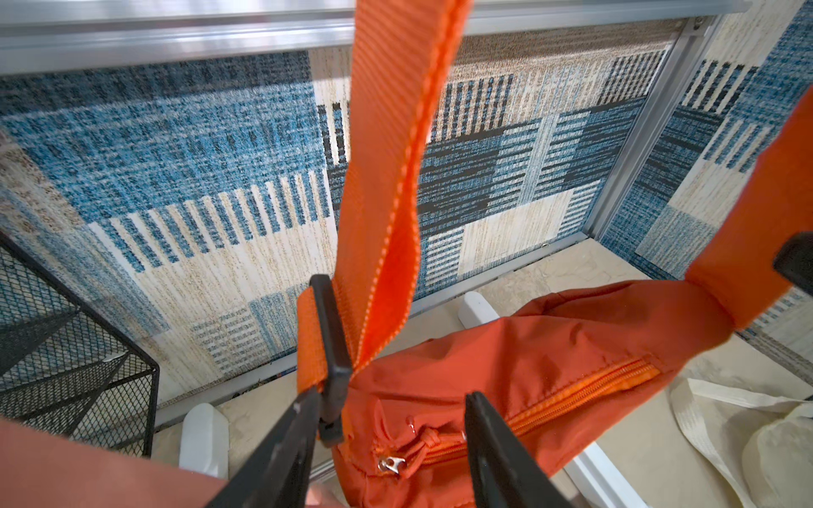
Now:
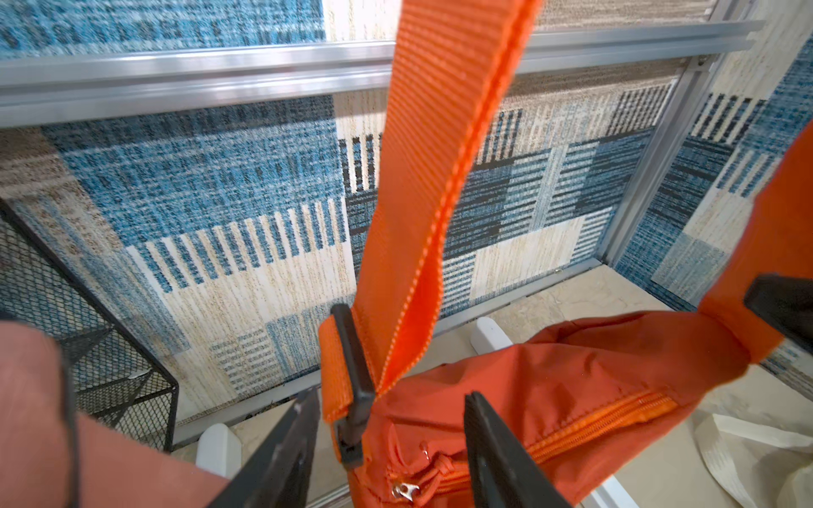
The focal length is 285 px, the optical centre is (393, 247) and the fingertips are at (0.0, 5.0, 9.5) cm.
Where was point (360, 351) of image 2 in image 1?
[338, 324]
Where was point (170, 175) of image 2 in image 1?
[130, 143]
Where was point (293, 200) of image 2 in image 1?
[271, 172]
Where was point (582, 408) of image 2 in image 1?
[566, 378]
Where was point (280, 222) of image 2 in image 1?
[257, 195]
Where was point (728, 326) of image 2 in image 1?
[713, 293]
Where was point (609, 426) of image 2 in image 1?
[592, 395]
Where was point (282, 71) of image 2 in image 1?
[253, 20]
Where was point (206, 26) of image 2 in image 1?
out of view
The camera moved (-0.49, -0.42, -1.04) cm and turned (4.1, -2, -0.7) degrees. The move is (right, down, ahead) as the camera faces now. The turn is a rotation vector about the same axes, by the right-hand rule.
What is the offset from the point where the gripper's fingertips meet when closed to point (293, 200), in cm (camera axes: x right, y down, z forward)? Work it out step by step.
In image 1: (271, 172)
Lens distortion: small
Corrected for the turn = (271, 172) rotated by (-4.1, 2, 0.7) degrees = (285, 193)
Parallax in x = 285 − 293 = -8 px, too small to triangulate
Depth ≈ 29.7 cm
Right of the camera ≈ -10.4 cm
Down from the camera ≈ -4.5 cm
From the fingertips = (right, down, depth) − fingertips = (-10.4, -4.5, 29.7) − (0.0, 5.0, 9.5) = (-10.4, -9.5, 20.2) cm
If I closed now, would that point be between the fingertips? no
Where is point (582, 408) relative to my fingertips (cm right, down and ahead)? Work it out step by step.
In image 1: (566, 378)
Lens distortion: small
Corrected for the turn = (566, 378) rotated by (-4.1, 2, 0.7) degrees = (585, 409)
Parallax in x = 585 − 582 = 3 px, too small to triangulate
Depth ≈ 21.0 cm
Right of the camera ≈ 14.0 cm
Down from the camera ≈ 11.2 cm
From the fingertips = (right, down, depth) − fingertips = (14.0, 11.2, 21.0) − (0.0, 5.0, 9.5) = (14.0, 6.2, 11.5) cm
If I closed now, would that point be between the fingertips? no
